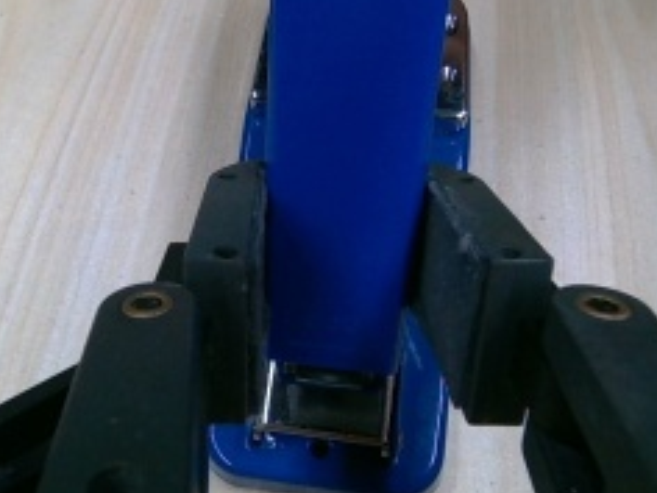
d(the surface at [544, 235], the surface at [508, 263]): 9 cm.
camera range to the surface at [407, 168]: 8 cm.
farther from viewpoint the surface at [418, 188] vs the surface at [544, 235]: The surface at [544, 235].
